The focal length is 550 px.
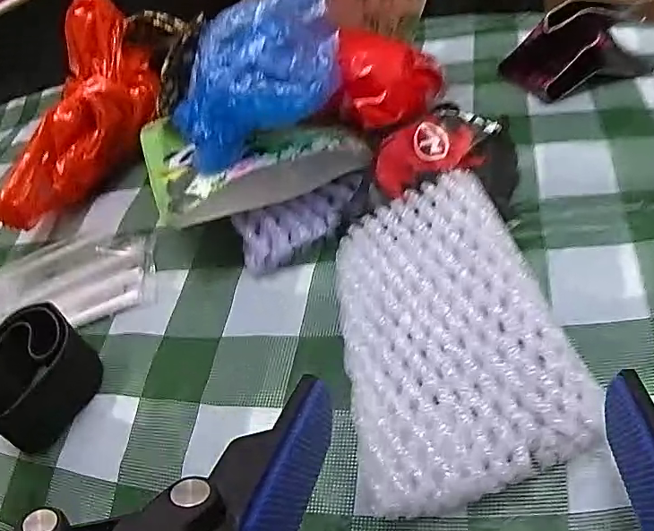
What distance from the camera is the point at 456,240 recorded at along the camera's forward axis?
0.509 ft

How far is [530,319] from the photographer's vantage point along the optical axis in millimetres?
136

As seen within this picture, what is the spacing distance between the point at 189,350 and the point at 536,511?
0.132 m

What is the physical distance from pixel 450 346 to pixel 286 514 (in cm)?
6.9

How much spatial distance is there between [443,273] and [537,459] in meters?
0.057

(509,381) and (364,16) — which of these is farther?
(364,16)

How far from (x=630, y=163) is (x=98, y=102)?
269mm

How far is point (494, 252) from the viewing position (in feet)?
0.490

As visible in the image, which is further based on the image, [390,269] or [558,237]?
[558,237]

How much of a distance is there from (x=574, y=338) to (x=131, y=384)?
0.519 ft

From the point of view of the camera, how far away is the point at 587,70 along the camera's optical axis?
23.8cm

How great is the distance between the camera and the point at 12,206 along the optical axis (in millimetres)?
259

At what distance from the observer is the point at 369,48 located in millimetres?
218

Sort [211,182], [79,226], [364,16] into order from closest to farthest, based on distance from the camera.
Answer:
[211,182], [364,16], [79,226]

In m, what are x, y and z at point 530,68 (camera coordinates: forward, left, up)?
(0.251, -0.099, 0.101)

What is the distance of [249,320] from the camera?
201 millimetres

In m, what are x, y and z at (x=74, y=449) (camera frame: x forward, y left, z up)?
(0.185, 0.099, -0.067)

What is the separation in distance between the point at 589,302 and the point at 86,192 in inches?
10.35

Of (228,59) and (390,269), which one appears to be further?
(228,59)

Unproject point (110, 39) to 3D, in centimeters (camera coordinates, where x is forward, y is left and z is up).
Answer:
(29.2, 13.6, 12.9)

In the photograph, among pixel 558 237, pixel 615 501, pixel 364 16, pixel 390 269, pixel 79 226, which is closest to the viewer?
pixel 615 501

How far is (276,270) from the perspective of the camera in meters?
0.215

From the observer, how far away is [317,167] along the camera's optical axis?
21.3cm
